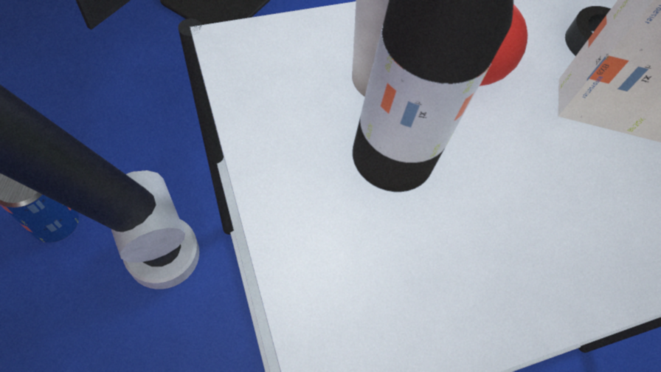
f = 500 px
Tell me how far into the scene point 14,193 sits, measured from the camera. Use centimetres. Reply in plain English. -> About 61.9 cm from the camera.
Point 124,10 closer than the can at 37,212? Write 1 for yes and 0 for no. -> 0
Point 99,257 nearer to the lens than point 374,226? Write 1 for yes and 0 for no. -> 0
Give an estimate of the distance between point 187,277 and the can at 37,212. Use centimetres. Reply in plain English. -> I'd say 20.6 cm.
how far point 99,257 from point 14,193
Use centimetres. Reply in plain English. -> About 14.7 cm.
Can you tell how far point 187,277 is from the camera? Use centimetres. Reply in plain English. -> 70.7 cm or so.
